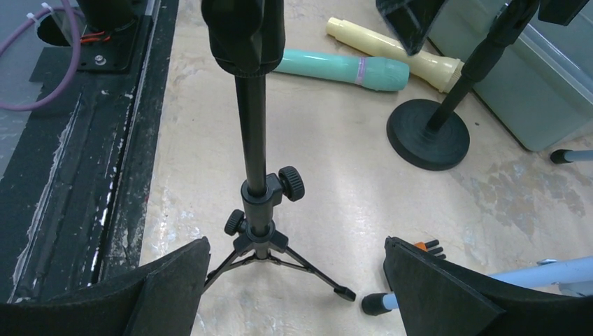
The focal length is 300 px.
required lateral move for the tan toy microphone at (437, 69) = right
sideways offset of the tripod holder at (243, 21) from fingertips = 1.1 cm to the left
end effector to the tan toy microphone at (437, 69) axial = 32.9 cm
